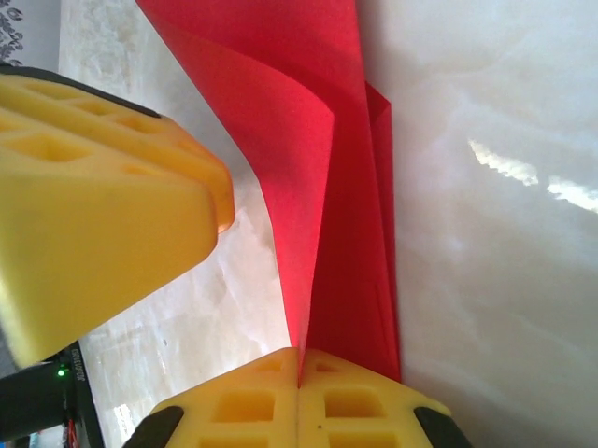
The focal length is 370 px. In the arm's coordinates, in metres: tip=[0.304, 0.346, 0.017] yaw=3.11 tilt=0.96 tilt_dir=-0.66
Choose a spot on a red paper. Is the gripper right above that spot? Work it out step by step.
Red paper: at (275, 65)
Going straight down, the gripper lands at: (320, 361)
Gap right in the picture ≈ -0.003 m
Gap up in the picture ≈ 0.078 m
Picture right, in the arm's axes = (cos(yaw), sin(yaw)) = (cos(3.11), sin(3.11)) = (-1.000, 0.032)
Picture up, in the arm's axes = (-sin(yaw), cos(yaw)) = (-0.032, -1.000)
Move = gap right × picture right + gap up × picture up = -0.003 × (-1.000, 0.032) + 0.078 × (-0.032, -1.000) = (0.001, -0.078) m
Goal = tip + move = (0.304, 0.346) + (0.001, -0.078) = (0.305, 0.268) m
Length of the move = √(0.001² + (-0.078)²) = 0.078 m
Lined up (within 0.02 m)? 0.078 ≥ 0.02, so no
